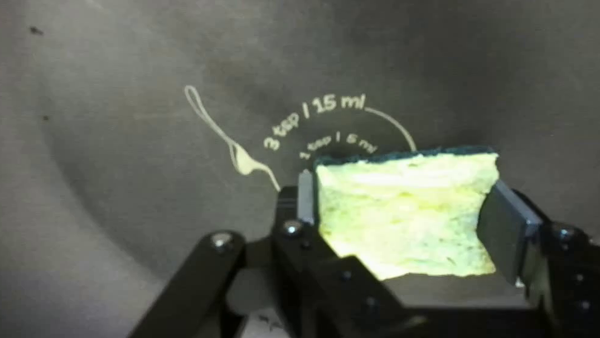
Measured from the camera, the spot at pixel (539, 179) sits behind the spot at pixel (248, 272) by five centimetres.
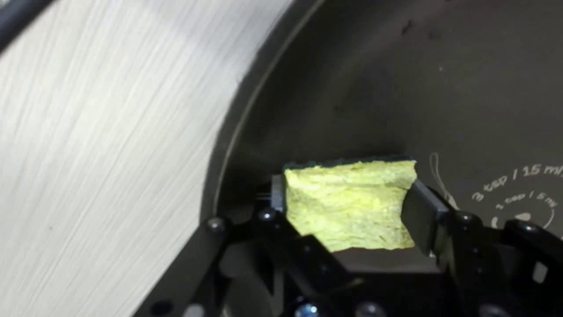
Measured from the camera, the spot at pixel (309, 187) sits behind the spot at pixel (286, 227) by four centimetres.
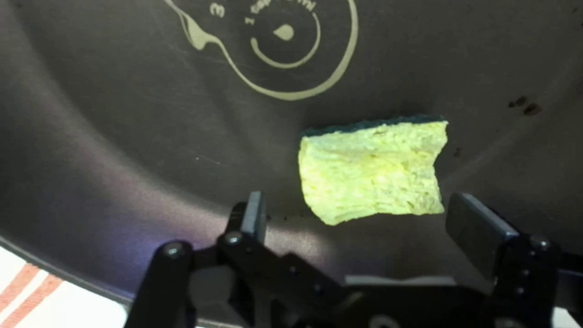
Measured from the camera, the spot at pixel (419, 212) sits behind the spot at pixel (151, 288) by six centimetres.
